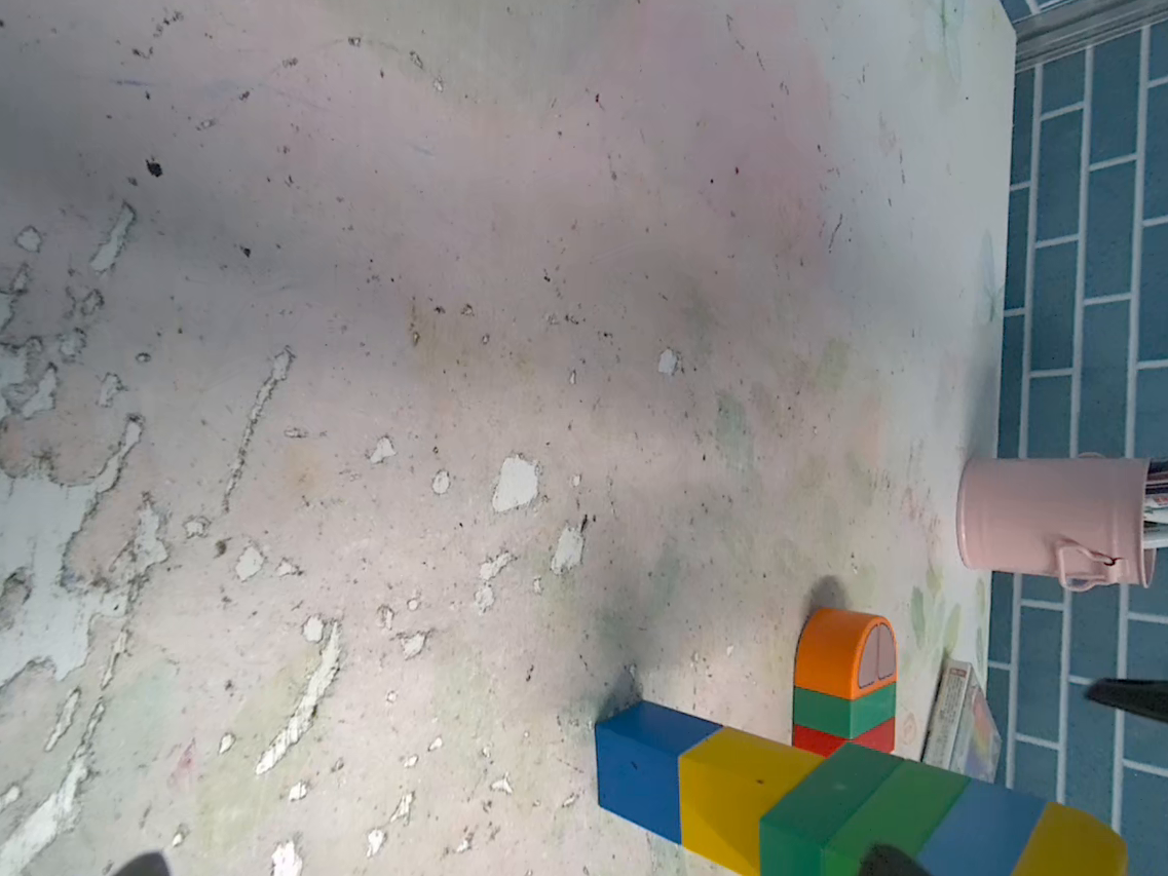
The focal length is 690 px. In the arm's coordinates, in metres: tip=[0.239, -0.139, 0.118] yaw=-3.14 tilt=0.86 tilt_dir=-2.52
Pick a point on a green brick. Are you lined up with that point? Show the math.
Green brick: pixel (799, 824)
Going straight down, the gripper lands at: (218, 680)
Error right in the picture ~ 0.138 m
Error up in the picture ~ -0.051 m
Picture right, in the arm's axes = (cos(yaw), sin(yaw)) = (cos(-3.14), sin(-3.14)) = (-1.000, -0.002)
Picture up, in the arm's axes = (-sin(yaw), cos(yaw)) = (0.002, -1.000)
Move = error right * picture right + error up * picture up = 0.138 * (-1.000, -0.002) + (-0.051) * (0.002, -1.000) = (-0.138, 0.051) m
Target = tip + move = (0.239, -0.139) + (-0.138, 0.051) = (0.101, -0.088) m
Length of the move = sqrt((-0.138)**2 + 0.051**2) = 0.147 m
Lined up (within 0.02 m)? 0.147 >= 0.02, so no
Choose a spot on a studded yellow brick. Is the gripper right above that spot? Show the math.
Studded yellow brick: pixel (738, 772)
Going straight down, the gripper lands at: (218, 680)
Error right in the picture ~ 0.150 m
Error up in the picture ~ -0.048 m
Picture right, in the arm's axes = (cos(yaw), sin(yaw)) = (cos(-3.14), sin(-3.14)) = (-1.000, -0.002)
Picture up, in the arm's axes = (-sin(yaw), cos(yaw)) = (0.002, -1.000)
Move = error right * picture right + error up * picture up = 0.150 * (-1.000, -0.002) + (-0.048) * (0.002, -1.000) = (-0.150, 0.048) m
Target = tip + move = (0.239, -0.139) + (-0.150, 0.048) = (0.089, -0.091) m
Length of the move = sqrt((-0.150)**2 + 0.048**2) = 0.157 m
Lined up (within 0.02 m)? 0.157 >= 0.02, so no
